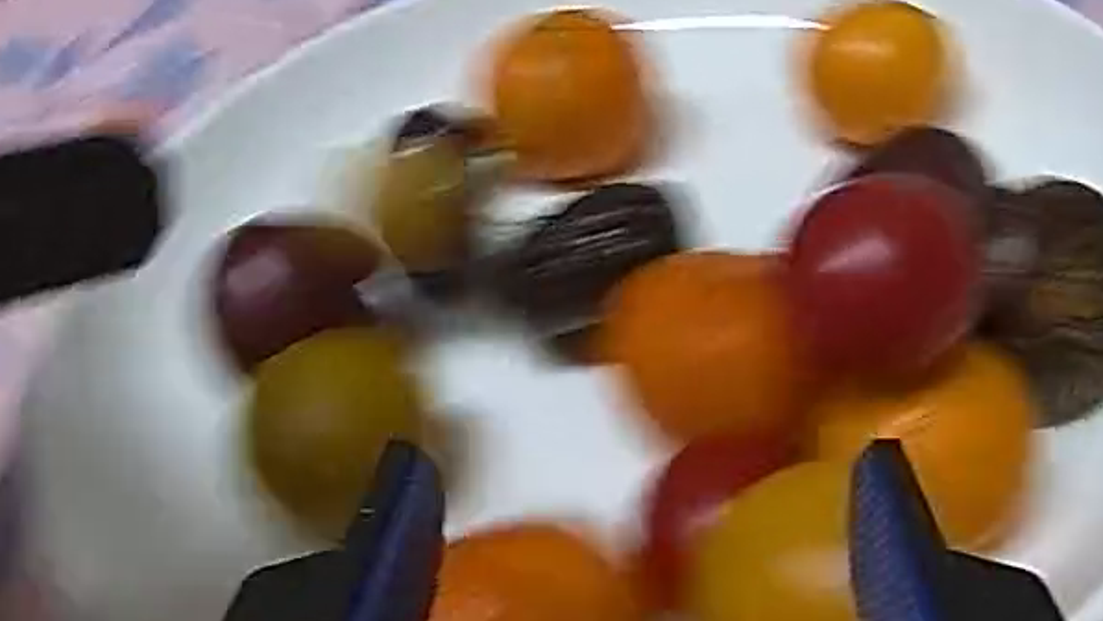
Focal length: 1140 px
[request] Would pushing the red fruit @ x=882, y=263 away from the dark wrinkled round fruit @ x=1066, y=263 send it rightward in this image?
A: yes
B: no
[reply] B
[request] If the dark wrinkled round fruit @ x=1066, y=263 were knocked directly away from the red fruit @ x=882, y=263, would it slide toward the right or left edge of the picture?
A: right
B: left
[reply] A
